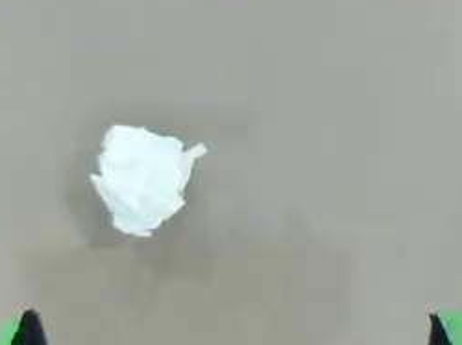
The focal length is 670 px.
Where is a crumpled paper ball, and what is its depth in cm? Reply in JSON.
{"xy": [145, 178], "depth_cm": 30.5}
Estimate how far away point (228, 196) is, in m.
0.341
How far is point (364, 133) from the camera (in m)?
0.354
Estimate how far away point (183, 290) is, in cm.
33.2
